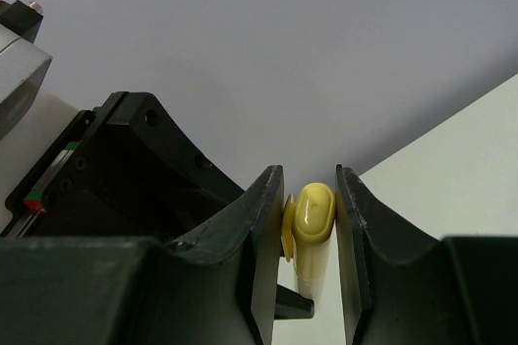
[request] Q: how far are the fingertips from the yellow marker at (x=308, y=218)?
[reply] about 2.3 centimetres
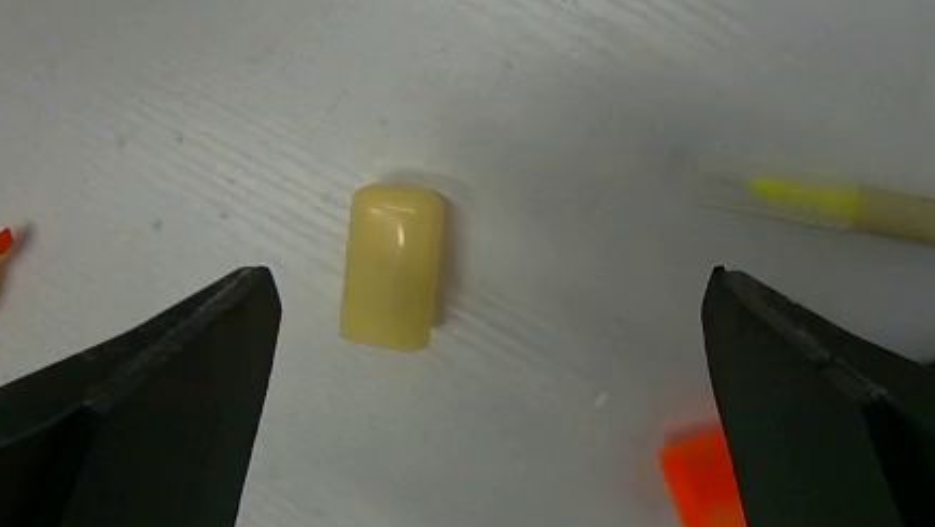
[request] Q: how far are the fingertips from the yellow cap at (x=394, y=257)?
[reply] about 7.0 centimetres
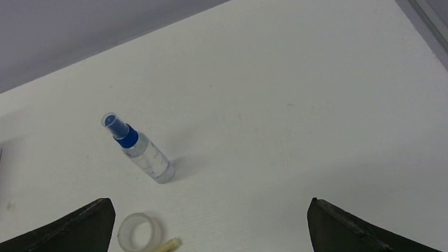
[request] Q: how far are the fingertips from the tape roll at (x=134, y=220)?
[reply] about 27.6 centimetres
